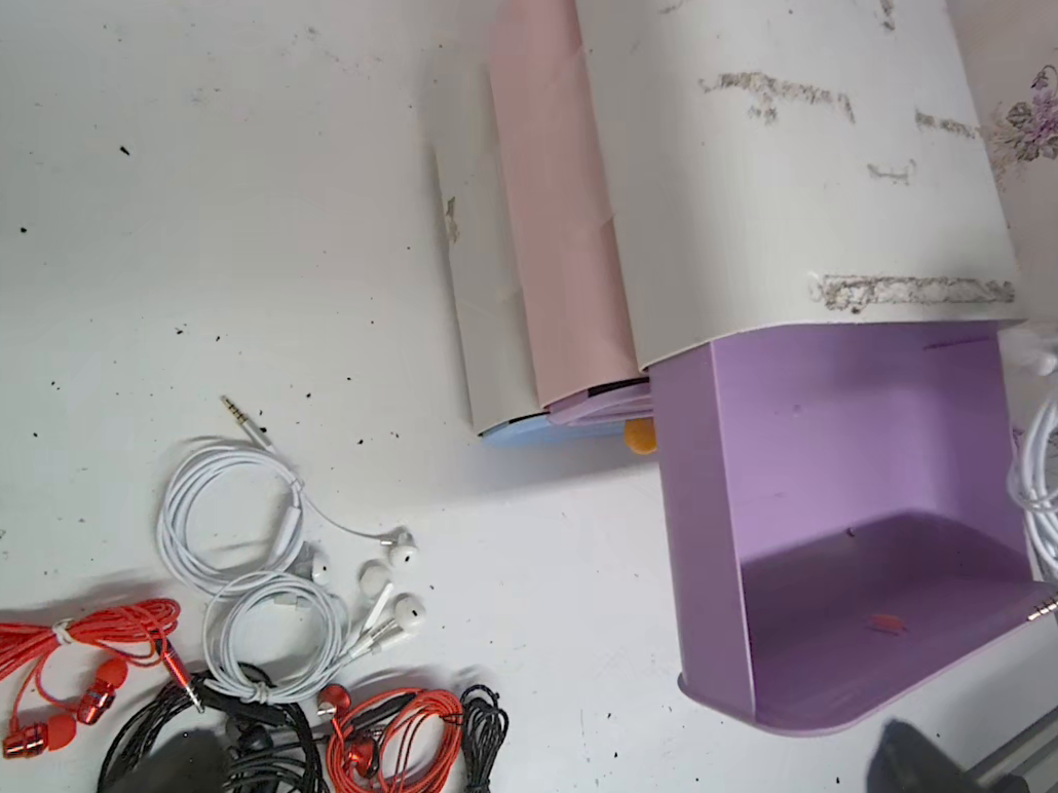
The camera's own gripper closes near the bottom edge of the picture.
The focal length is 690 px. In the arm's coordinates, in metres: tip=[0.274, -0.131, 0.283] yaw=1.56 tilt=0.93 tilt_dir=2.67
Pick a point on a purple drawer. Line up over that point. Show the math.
Purple drawer: at (855, 454)
Going straight down, the gripper lands at: (243, 665)
Offset right in the image ≈ 0.244 m
Offset up in the image ≈ 0.088 m
Image right, in the arm's axes = (cos(yaw), sin(yaw)) = (cos(1.56), sin(1.56)) = (0.011, 1.000)
Image up, in the arm's axes = (-sin(yaw), cos(yaw)) = (-1.000, 0.011)
Move = offset right × image right + offset up × image up = 0.244 × (0.011, 1.000) + 0.088 × (-1.000, 0.011) = (-0.085, 0.245) m
Goal = tip + move = (0.274, -0.131) + (-0.085, 0.245) = (0.189, 0.114) m
Length of the move = √((-0.085)² + 0.245²) = 0.259 m
Lined up already (within 0.02 m)? 0.259 ≥ 0.02, so no
